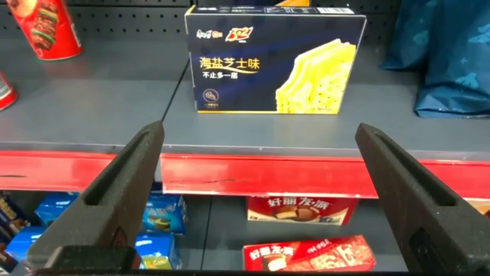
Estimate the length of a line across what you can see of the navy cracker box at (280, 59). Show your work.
True span: about 16.6 cm
Opposite edges: (190, 58), (353, 60)
Span in pixels = sqrt((353 - 190)^2 + (60 - 58)^2) = 163 px
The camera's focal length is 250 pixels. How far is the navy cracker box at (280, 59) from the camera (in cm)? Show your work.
Distance from the camera = focal length * true span / span in pixels = 250 * 16.6 / 163 = 25.5 cm
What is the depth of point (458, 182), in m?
0.24
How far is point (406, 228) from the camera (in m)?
0.08
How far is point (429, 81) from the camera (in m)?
0.30
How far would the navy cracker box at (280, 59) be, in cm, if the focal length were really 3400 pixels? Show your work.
Distance from the camera = focal length * true span / span in pixels = 3400 * 16.6 / 163 = 346.3 cm
